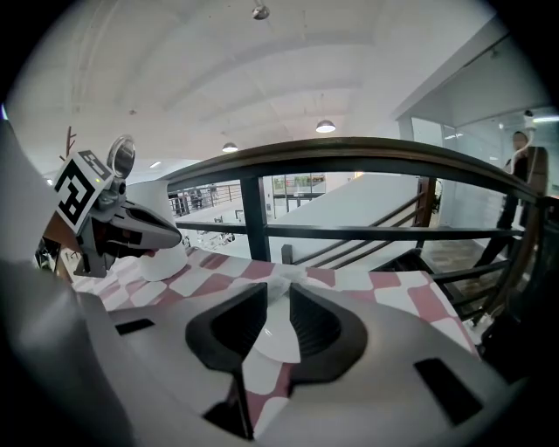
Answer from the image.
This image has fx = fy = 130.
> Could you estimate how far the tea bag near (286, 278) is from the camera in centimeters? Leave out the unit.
23.4
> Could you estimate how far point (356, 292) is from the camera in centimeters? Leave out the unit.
20.1
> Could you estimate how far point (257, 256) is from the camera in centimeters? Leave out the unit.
42.7
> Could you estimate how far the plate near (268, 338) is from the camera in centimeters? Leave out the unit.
13.8
